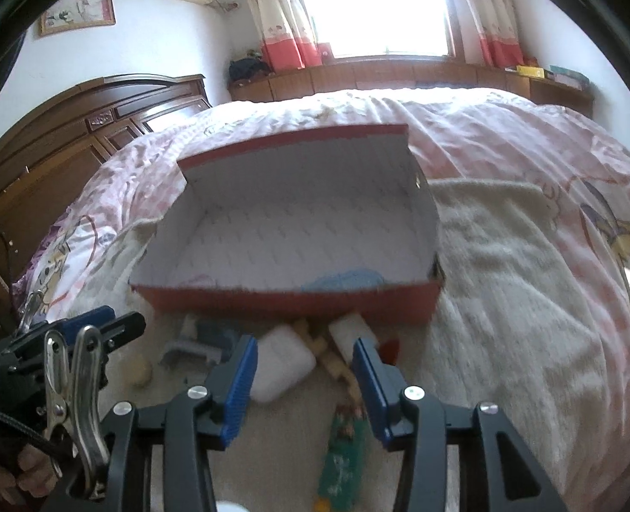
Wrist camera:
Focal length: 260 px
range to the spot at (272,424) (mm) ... 152
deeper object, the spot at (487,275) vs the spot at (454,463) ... spot at (487,275)
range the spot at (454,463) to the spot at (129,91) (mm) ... 1755
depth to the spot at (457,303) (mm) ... 186
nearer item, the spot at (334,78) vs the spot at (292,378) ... spot at (292,378)
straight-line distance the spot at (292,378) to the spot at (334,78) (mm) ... 2393
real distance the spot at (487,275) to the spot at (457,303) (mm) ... 45
